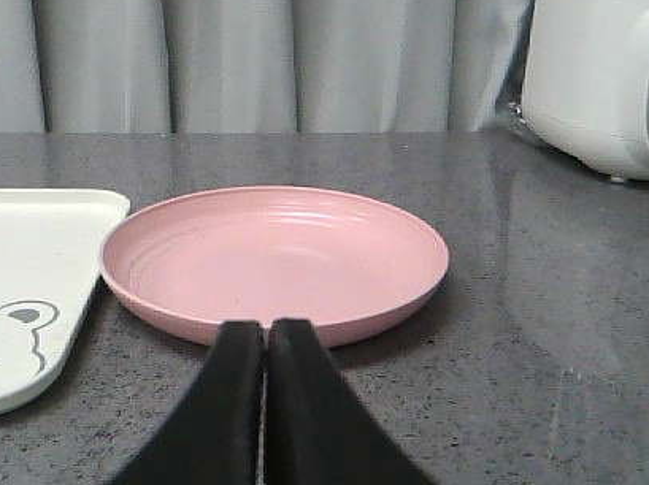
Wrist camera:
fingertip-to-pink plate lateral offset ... Right by 5.1 cm
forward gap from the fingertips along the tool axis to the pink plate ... 32.7 cm
